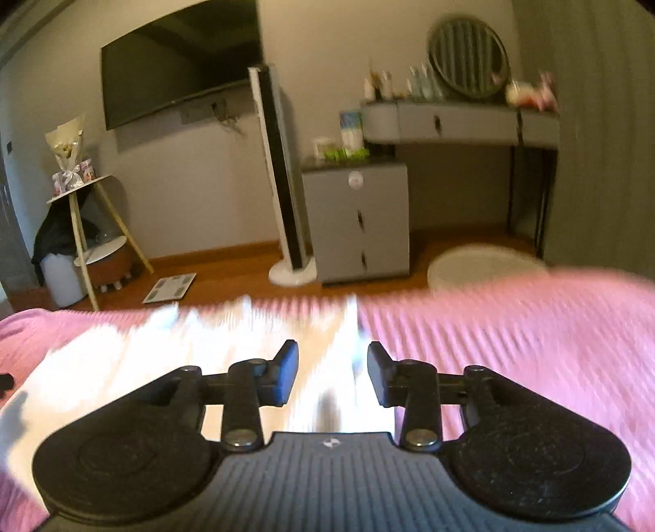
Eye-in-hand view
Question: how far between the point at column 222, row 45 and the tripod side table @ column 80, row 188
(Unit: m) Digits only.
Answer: 1.12

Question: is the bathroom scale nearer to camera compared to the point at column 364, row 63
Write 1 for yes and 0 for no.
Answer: 0

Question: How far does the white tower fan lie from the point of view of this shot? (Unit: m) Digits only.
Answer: 1.26

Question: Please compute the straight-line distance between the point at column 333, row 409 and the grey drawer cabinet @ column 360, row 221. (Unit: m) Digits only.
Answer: 1.05

